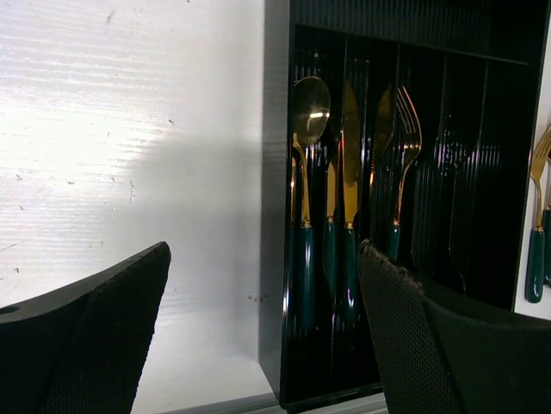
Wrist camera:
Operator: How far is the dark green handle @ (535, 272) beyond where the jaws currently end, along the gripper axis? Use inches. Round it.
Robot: About 4 inches.
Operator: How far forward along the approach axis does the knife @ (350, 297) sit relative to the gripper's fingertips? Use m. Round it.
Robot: About 0.04 meters.
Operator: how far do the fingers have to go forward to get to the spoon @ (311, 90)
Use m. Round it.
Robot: About 0.12 meters.
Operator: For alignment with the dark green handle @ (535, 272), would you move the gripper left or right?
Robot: Right.
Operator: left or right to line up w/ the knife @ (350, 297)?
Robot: Right.
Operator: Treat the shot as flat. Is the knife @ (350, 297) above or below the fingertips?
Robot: Below.
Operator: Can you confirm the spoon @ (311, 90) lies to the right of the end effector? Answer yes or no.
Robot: Yes.
